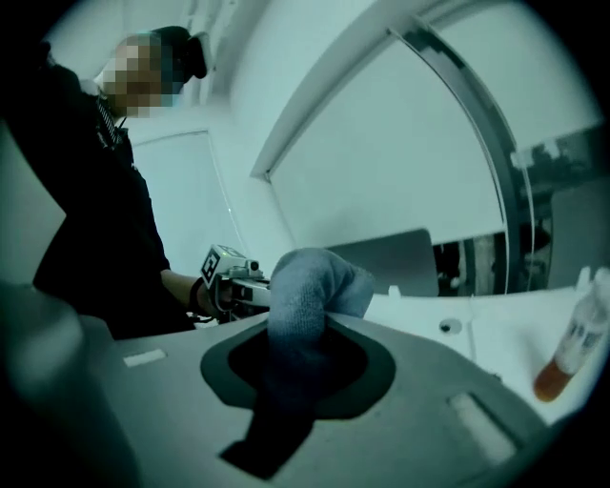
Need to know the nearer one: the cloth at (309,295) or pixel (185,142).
Looks like the cloth at (309,295).
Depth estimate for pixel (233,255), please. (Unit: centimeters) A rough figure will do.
24 centimeters from the camera.
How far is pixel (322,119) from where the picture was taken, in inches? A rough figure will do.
Approximately 25 inches.
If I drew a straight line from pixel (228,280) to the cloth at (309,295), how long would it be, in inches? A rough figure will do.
Roughly 7 inches.
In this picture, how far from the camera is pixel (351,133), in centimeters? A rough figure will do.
55 centimeters from the camera.
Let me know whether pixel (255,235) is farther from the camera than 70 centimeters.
yes
